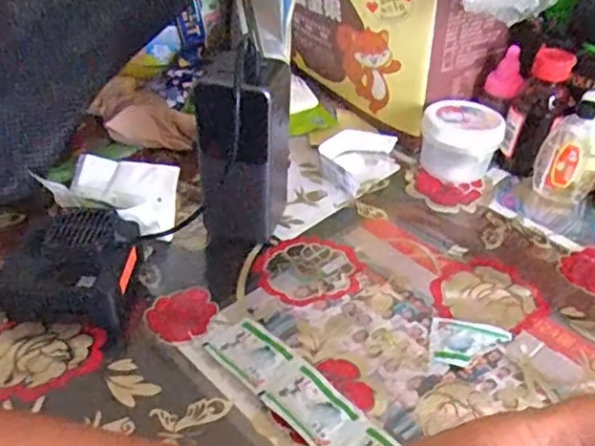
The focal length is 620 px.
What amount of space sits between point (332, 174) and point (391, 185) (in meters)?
0.051

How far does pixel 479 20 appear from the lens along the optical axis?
0.529m

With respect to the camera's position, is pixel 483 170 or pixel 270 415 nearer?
pixel 270 415

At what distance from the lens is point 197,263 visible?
0.456 meters

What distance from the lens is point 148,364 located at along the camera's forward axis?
1.234 feet

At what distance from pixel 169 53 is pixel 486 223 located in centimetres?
36.6

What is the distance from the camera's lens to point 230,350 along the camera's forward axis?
384 mm

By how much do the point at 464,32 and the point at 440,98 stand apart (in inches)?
2.24

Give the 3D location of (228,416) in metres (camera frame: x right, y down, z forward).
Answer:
(-0.039, 0.111, 0.352)

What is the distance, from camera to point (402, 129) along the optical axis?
0.576 metres

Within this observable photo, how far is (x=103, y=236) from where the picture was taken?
1.327ft

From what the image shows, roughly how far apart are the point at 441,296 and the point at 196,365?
175 mm

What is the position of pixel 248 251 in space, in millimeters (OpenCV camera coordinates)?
(-36, 21, 460)

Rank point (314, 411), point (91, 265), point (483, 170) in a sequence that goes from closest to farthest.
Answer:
point (314, 411) < point (91, 265) < point (483, 170)

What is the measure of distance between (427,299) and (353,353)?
0.240 ft

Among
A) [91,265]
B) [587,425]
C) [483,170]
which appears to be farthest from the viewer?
[483,170]

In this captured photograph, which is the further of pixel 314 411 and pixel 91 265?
pixel 91 265

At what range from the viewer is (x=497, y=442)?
0.721ft

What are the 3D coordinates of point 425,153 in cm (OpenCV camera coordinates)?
(11.3, -6.1, 54.9)

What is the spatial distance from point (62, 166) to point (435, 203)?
31.7cm

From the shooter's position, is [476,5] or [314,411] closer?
[314,411]

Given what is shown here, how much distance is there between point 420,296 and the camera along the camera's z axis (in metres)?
0.430

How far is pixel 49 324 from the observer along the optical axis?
15.65 inches
